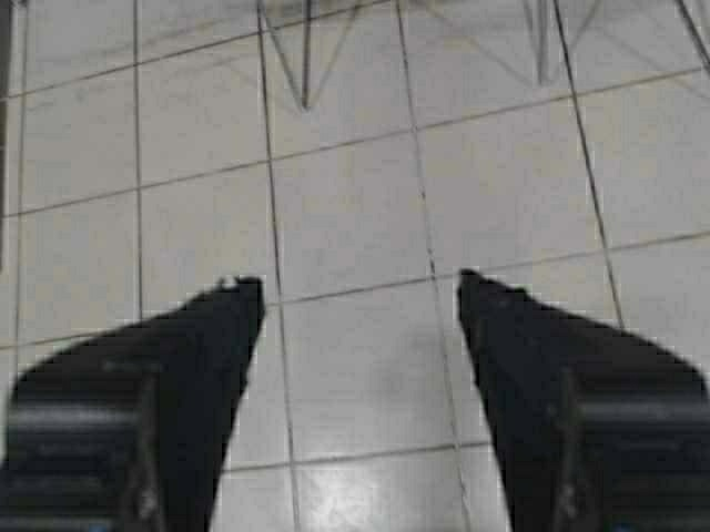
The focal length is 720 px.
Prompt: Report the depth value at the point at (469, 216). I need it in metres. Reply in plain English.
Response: Maybe 1.25 m.

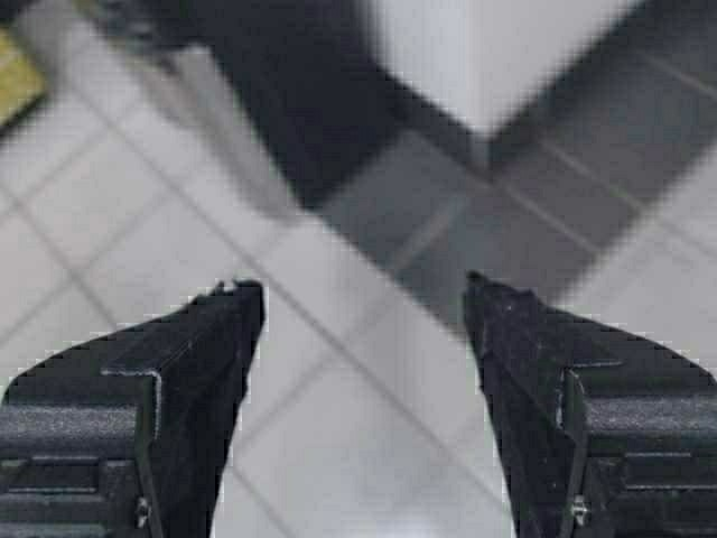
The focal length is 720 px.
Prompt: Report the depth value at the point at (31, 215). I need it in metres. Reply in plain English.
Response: Maybe 1.63 m.

